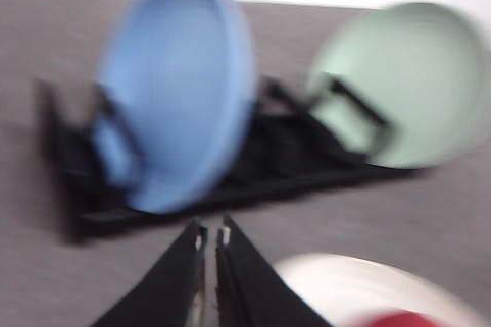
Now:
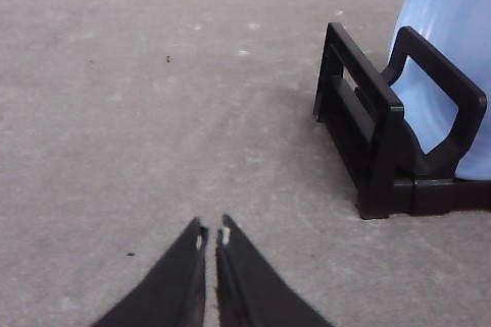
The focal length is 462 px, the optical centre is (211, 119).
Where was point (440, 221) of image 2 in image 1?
[128, 240]
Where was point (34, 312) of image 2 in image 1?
out of view
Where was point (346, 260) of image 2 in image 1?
[50, 289]
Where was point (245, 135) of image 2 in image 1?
out of view
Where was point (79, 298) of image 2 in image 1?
out of view
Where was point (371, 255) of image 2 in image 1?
[70, 280]
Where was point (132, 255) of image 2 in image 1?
out of view
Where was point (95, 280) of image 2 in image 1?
out of view
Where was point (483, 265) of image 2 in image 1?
hidden
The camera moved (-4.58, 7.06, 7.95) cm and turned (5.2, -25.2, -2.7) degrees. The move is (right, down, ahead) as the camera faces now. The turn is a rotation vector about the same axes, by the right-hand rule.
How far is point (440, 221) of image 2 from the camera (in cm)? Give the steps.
Same point in image 1: (128, 240)
Lens distortion: small
Without the rotation = (128, 240) rotated by (-5.2, 25.2, 2.7) degrees = (329, 290)
Shift in x = 329 - 440 = -111 px
Pixels from centre = 329 - 211 = 118 px
Depth = (focal length * move right - pixels from centre * move ahead) / shift = (462 * (-4.58) - 118 * 7.95) / (-111) = (-2115.96 - 938.1) / (-111) = -3054.06 / (-111) = 27.5 cm
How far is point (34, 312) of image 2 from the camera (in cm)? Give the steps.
Same point in image 1: out of view, so can't triangulate
Estimated depth ~ 22.8 cm
